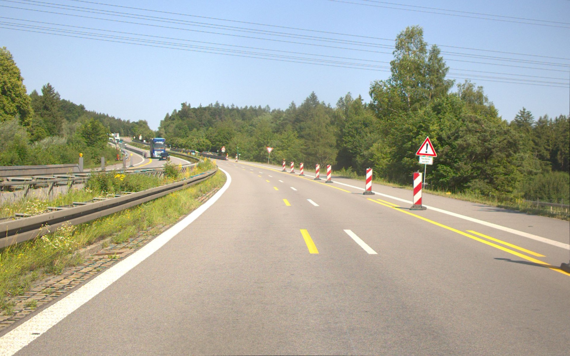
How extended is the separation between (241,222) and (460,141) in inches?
1582

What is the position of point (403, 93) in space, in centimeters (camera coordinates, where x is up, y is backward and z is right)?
(611, -7686, 909)

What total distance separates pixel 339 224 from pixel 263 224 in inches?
69.0

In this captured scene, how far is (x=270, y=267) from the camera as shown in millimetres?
14151

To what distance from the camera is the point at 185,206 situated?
2950 centimetres

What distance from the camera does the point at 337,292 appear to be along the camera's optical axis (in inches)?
455

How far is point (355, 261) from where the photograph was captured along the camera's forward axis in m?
15.0

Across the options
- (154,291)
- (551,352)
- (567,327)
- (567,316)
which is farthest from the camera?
(154,291)

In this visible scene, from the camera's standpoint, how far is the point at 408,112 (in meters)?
79.2

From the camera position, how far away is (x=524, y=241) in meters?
19.0

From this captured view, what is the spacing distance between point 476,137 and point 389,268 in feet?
131

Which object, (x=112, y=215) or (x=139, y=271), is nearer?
(x=139, y=271)

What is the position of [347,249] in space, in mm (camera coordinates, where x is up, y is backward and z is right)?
(-1250, -17027, 1082)

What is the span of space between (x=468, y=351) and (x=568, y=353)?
79 centimetres

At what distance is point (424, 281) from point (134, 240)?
7.52 metres

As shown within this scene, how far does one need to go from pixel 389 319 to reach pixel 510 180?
45.5 m

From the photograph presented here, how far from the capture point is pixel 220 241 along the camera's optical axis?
60.6ft

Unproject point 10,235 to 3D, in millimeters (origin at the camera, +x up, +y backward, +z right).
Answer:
(-703, -11760, -3151)

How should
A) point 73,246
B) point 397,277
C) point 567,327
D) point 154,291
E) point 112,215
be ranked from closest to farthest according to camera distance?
point 567,327 → point 154,291 → point 397,277 → point 73,246 → point 112,215

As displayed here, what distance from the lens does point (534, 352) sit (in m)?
8.01

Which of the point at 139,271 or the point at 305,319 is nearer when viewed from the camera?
the point at 305,319

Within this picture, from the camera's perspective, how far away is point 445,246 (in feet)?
57.5

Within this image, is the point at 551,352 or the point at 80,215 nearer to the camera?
the point at 551,352
